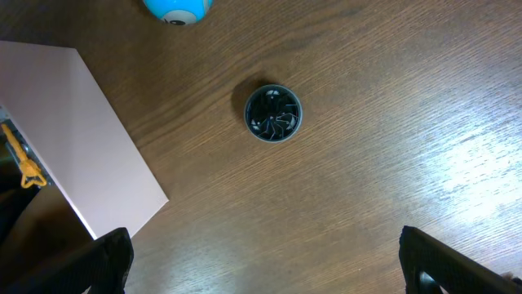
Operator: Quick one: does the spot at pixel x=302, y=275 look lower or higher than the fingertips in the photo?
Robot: In the photo, the spot at pixel x=302, y=275 appears lower than the fingertips.
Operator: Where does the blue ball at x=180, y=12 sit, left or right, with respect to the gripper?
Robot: From the hand's current position, the blue ball at x=180, y=12 is to the left.
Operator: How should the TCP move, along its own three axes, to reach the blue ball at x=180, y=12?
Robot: The fingertips will meet the blue ball at x=180, y=12 after a gripper-frame move of 6.1 centimetres to the left, 8.0 centimetres up and 15.6 centimetres forward.
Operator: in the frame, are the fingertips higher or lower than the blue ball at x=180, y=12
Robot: In the frame, the fingertips appear lower than the blue ball at x=180, y=12.
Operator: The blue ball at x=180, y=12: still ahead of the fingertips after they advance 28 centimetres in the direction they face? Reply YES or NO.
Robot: NO
